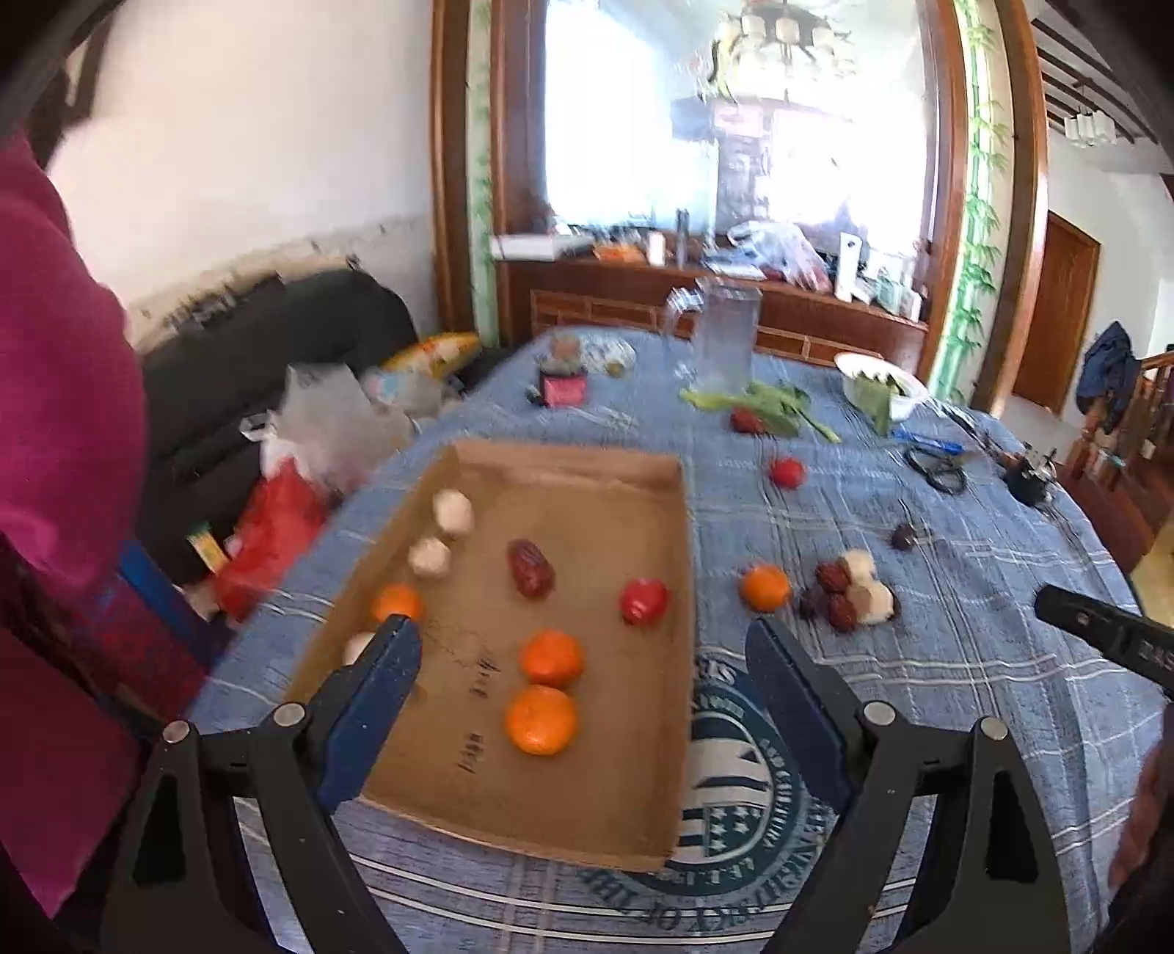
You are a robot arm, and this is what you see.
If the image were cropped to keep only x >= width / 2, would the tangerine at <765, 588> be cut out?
no
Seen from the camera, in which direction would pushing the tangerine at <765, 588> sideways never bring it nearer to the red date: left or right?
right
